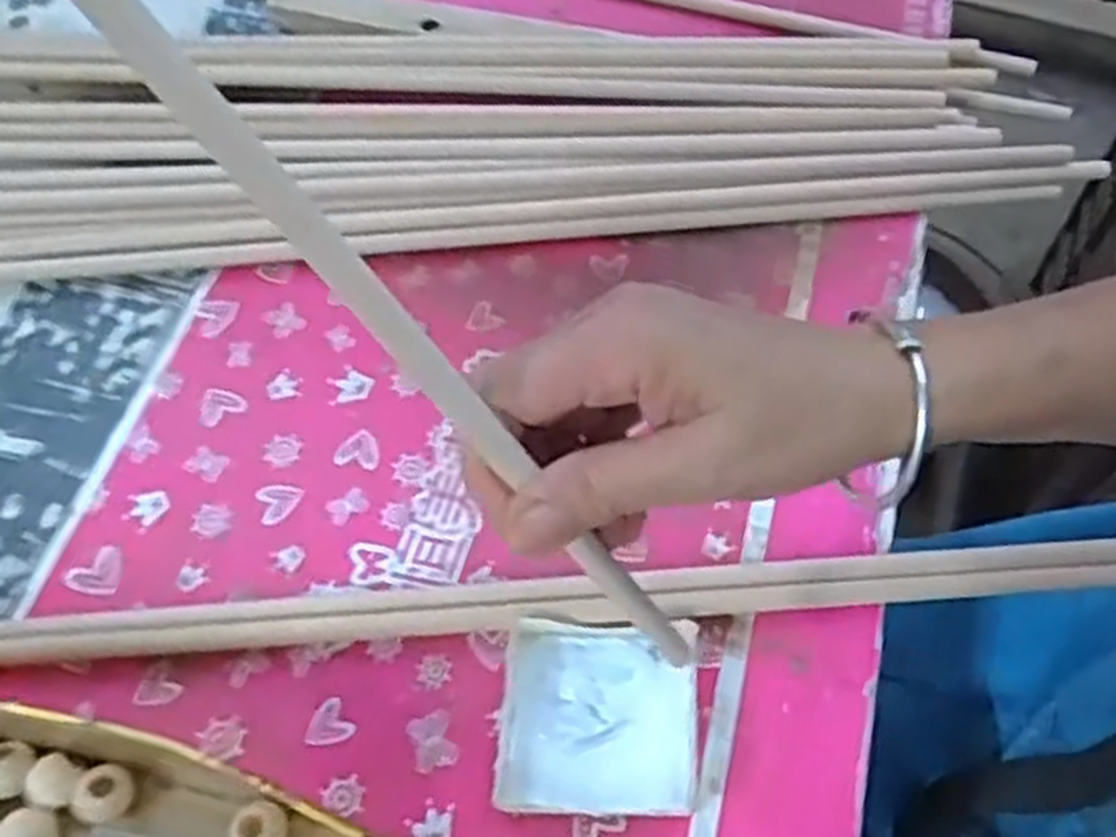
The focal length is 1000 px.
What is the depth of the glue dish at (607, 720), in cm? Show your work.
Edge pixels: (498, 719), (697, 719)
Real size ~ 7.9 cm
Size in pixels = 697 - 498 = 199 px
Depth = focal length * real size / size in pixels = 1000 * 7.9 / 199 = 39.7 cm
